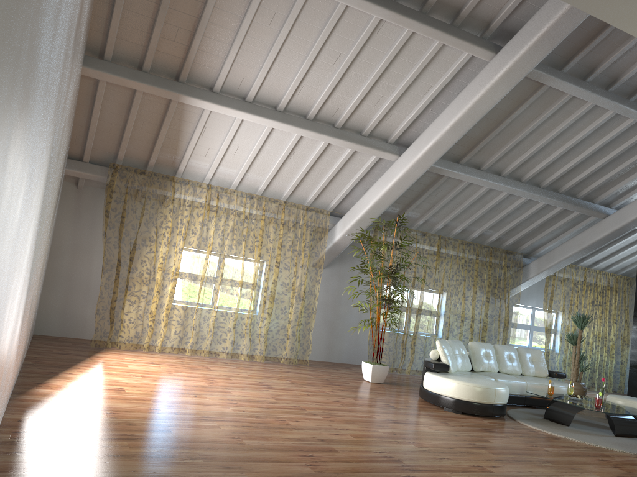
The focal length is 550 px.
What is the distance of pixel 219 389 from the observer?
5799 millimetres

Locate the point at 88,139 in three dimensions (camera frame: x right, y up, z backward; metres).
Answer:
(-3.10, 1.33, -7.41)

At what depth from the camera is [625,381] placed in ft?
60.6

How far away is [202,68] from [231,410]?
398cm

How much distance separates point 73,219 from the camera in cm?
830

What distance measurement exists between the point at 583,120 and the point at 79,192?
24.4 ft

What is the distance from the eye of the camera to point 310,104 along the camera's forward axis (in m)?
7.19

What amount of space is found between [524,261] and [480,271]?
3.82m

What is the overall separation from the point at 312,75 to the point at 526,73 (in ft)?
8.13

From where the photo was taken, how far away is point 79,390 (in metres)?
4.77

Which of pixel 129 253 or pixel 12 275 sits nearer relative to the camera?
pixel 12 275

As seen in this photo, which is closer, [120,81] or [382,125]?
[120,81]

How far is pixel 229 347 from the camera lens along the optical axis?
13.8m

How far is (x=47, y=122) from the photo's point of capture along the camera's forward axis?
2458 millimetres

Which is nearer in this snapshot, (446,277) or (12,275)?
(12,275)

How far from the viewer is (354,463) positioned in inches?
148

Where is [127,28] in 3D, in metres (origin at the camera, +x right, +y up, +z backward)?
(-2.09, 2.30, -6.02)

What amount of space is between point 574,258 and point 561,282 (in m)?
7.37

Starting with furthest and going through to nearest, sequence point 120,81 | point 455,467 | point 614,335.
point 614,335, point 120,81, point 455,467

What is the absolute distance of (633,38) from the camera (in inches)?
256

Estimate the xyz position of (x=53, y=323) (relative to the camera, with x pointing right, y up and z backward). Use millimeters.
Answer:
(-3900, -1251, -8128)

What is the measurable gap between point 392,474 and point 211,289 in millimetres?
11199

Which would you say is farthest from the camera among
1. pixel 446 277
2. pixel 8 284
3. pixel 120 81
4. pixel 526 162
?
pixel 446 277
